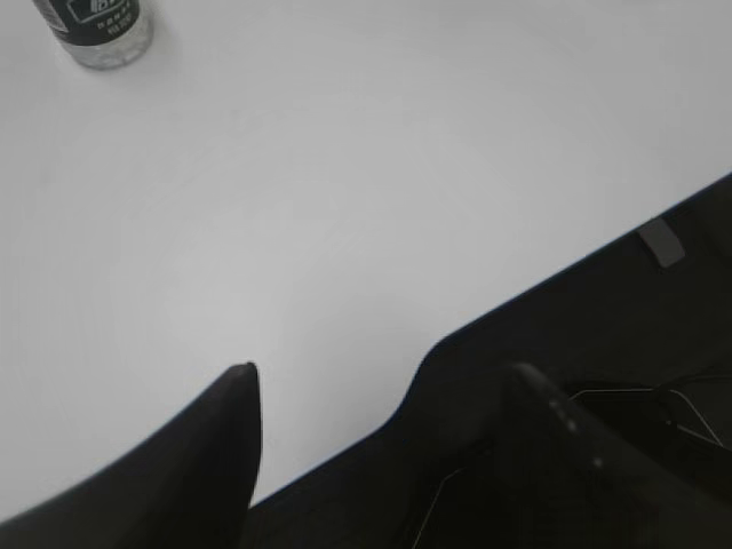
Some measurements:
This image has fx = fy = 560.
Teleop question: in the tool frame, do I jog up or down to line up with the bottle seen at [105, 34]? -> up
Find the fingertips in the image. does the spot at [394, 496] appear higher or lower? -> lower
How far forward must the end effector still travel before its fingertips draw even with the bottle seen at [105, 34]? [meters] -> 0.282 m
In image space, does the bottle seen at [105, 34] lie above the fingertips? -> yes
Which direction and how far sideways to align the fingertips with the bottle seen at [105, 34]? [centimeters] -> left by 16.8 cm
